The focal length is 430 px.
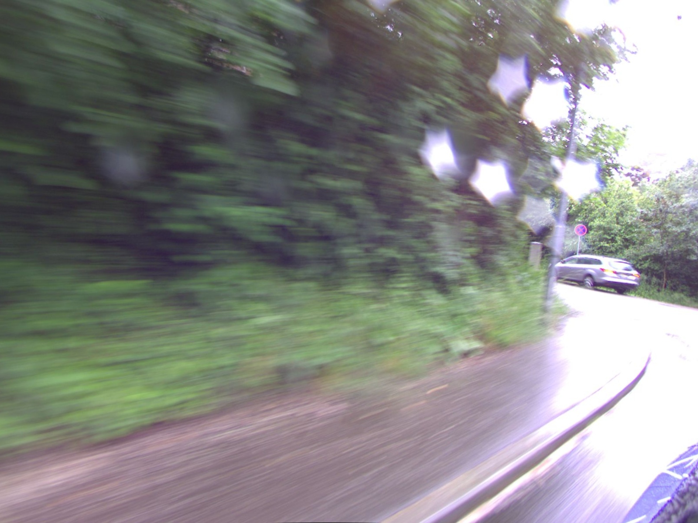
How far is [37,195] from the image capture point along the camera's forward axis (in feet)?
11.1

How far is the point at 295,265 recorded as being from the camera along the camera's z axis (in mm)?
4728

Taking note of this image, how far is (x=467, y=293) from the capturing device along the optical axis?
19.0 feet

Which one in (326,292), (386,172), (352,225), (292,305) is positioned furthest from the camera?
(386,172)

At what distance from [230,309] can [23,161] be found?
2033 mm

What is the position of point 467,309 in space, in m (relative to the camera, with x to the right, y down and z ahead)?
(1.55, 0.60, 5.77)

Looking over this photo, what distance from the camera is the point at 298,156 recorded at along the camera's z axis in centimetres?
436

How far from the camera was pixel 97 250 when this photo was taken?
3.61 m

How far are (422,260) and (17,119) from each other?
470cm

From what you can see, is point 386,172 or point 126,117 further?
point 386,172

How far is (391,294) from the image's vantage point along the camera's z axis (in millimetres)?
5383

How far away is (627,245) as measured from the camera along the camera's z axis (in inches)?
951

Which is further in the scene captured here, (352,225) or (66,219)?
(352,225)

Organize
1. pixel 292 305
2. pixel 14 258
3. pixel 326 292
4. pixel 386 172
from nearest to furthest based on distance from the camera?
pixel 14 258 → pixel 292 305 → pixel 326 292 → pixel 386 172

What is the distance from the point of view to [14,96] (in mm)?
2671

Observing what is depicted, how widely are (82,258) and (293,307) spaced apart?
1.90 m

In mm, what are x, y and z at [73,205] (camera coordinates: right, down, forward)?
(-2251, -440, 3423)

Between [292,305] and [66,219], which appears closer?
[66,219]

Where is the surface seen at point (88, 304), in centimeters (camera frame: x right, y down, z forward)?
(-186, 30, 302)

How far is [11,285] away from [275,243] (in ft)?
8.02

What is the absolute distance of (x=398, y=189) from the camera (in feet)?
19.5

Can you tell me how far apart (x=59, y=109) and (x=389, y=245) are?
362 cm

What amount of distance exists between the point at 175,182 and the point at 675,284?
25392 millimetres
